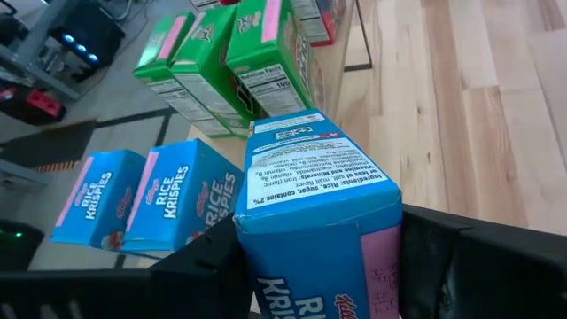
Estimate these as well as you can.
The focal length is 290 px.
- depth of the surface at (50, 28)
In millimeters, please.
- Approx. 2569 mm.
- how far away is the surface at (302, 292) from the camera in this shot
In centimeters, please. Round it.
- Approx. 8 cm.
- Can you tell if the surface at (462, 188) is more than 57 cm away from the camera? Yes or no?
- No.
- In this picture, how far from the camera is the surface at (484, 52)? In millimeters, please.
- Approx. 433 mm.
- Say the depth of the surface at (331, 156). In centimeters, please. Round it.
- Approx. 9 cm.
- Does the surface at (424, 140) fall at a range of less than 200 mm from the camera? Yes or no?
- No.
